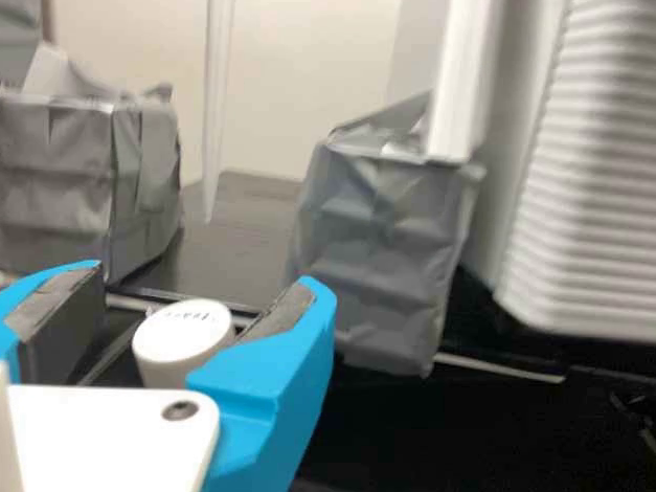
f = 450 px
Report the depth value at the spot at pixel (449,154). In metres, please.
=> About 0.215 m
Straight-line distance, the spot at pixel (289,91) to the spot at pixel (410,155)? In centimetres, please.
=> About 57.6 cm
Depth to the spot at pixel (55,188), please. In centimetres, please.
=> About 28.1 cm
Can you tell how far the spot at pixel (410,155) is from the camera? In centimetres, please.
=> About 22.6 cm
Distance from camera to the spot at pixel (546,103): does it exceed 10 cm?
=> Yes
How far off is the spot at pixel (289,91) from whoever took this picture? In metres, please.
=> About 0.753 m
